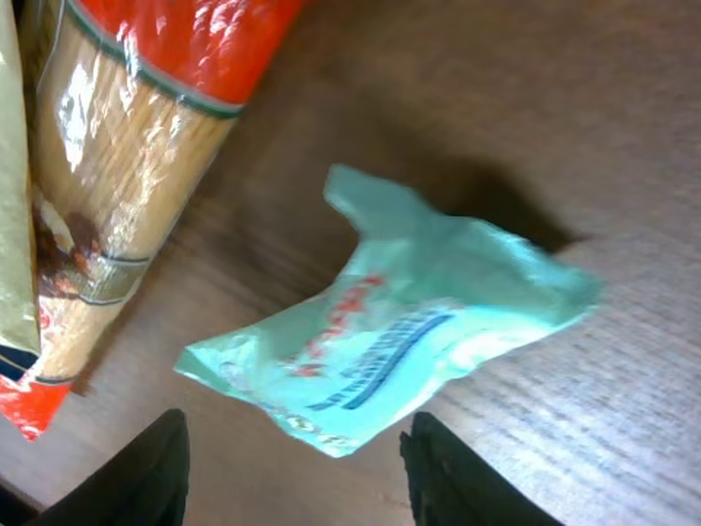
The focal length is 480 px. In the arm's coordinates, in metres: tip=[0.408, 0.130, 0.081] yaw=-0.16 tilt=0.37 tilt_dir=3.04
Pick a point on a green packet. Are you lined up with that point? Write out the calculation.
Green packet: pixel (444, 294)
Where the gripper would land: (347, 336)
Gap right in the image ≈ 0.022 m
Gap up in the image ≈ 0.014 m
Image right, in the arm's axes = (cos(yaw), sin(yaw)) = (cos(-0.16), sin(-0.16)) = (0.987, -0.159)
Image up, in the arm's axes = (-sin(yaw), cos(yaw)) = (0.159, 0.987)
Move = gap right × image right + gap up × image up = 0.022 × (0.987, -0.159) + 0.014 × (0.159, 0.987) = (0.024, 0.010) m
Target = tip + move = (0.408, 0.130) + (0.024, 0.010) = (0.432, 0.140) m
Distance to move = √(0.024² + 0.010²) = 0.026 m
Lined up (within 0.02 m)? 0.026 ≥ 0.02, so no
